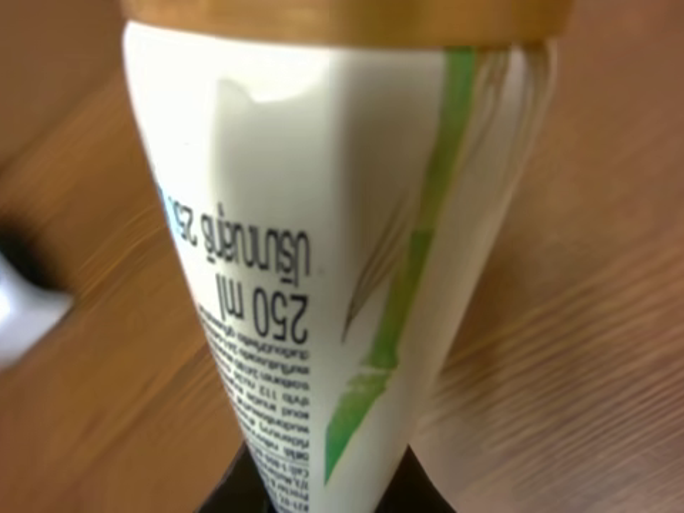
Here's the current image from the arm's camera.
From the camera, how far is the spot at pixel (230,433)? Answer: That's 37.8 centimeters.
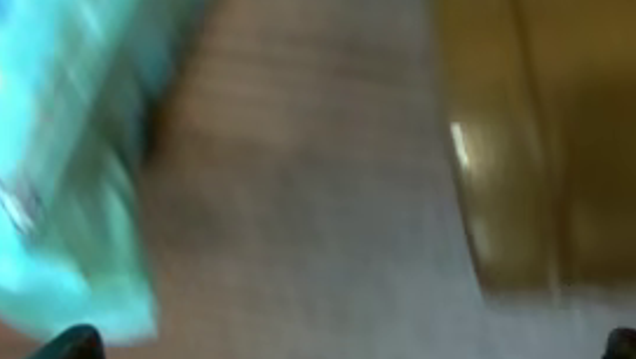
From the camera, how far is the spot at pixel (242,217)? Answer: That's 14.5 centimeters.
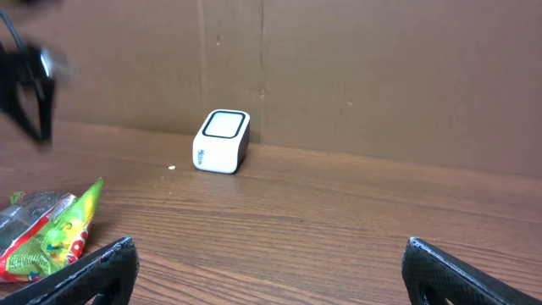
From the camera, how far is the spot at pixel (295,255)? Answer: That's 34.1 centimeters.
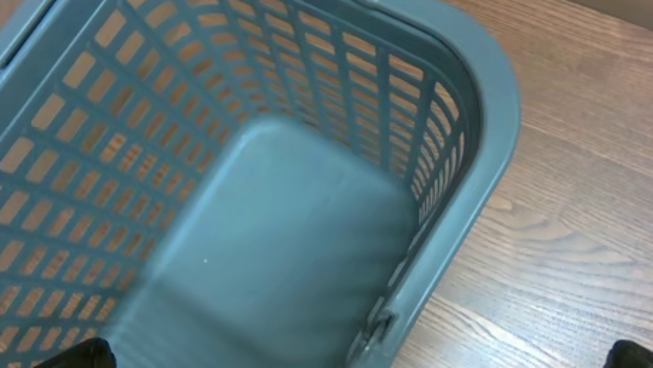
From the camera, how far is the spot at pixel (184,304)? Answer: That's 50.1 centimeters.
